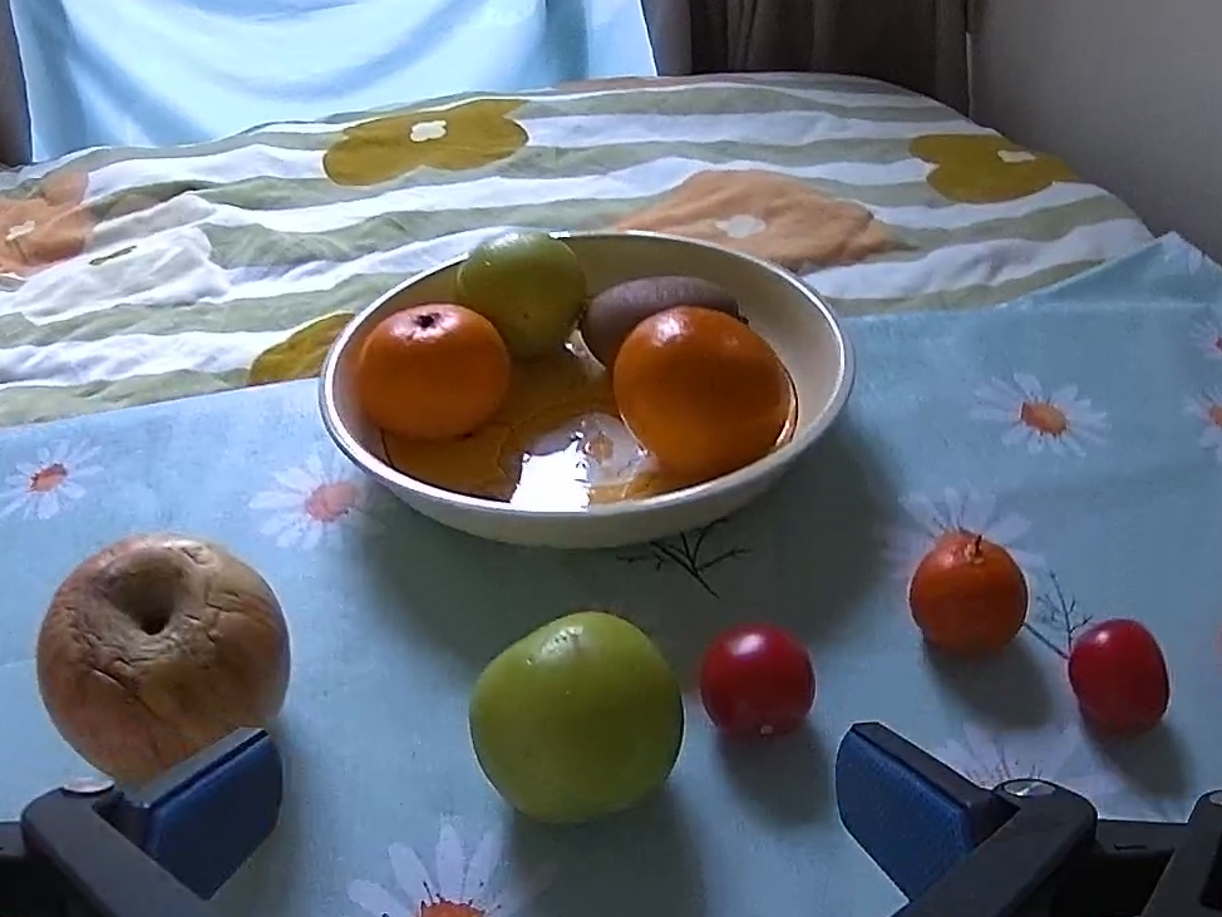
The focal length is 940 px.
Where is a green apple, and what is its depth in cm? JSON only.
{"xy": [577, 718], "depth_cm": 21.6}
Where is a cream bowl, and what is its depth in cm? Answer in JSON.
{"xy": [809, 333], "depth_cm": 36.1}
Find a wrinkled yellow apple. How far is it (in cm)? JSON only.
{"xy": [163, 655], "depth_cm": 22.3}
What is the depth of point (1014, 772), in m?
0.236
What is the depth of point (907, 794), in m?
0.116
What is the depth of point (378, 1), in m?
1.432
